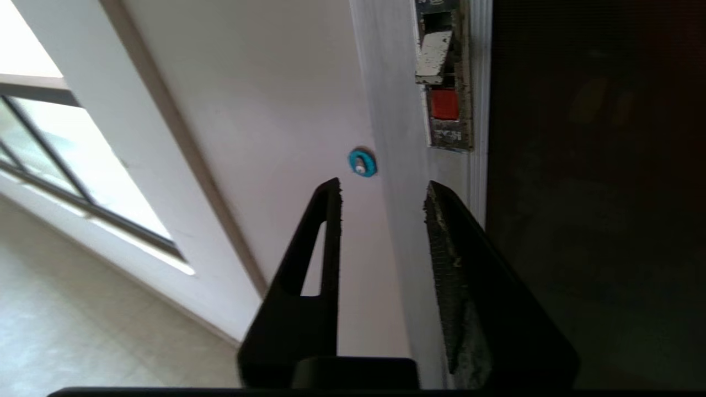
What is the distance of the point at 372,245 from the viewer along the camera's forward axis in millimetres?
705

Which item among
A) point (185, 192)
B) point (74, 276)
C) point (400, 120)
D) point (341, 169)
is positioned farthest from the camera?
point (74, 276)

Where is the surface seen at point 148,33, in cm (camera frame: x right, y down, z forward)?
(-41.1, -33.3, 70.3)

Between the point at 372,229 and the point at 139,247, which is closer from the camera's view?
the point at 372,229

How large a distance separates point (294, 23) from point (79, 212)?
2.198 metres

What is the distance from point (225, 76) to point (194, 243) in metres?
0.733

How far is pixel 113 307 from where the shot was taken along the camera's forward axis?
2096 mm

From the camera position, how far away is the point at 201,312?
1787mm

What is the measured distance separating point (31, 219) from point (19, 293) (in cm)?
106.8

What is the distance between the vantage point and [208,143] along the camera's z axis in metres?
0.828

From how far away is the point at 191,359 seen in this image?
1.735 metres

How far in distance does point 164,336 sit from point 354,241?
165.3cm

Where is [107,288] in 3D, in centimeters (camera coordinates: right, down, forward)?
(-156.6, 56.1, 224.1)

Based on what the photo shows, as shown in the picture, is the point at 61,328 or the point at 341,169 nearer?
the point at 341,169

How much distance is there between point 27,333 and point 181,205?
6.215 feet

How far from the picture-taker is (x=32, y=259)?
2646 mm

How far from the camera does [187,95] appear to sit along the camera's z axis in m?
0.756

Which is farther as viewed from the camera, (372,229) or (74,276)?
(74,276)

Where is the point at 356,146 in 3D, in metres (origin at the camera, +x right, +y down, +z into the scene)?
(0.004, -0.086, 0.570)

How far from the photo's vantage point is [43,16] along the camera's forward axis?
2.677 feet

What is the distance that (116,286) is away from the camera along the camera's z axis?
223.3 centimetres

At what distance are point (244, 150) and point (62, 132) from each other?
52.67 inches

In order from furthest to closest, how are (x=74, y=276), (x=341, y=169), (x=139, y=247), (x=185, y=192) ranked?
(x=74, y=276), (x=139, y=247), (x=185, y=192), (x=341, y=169)
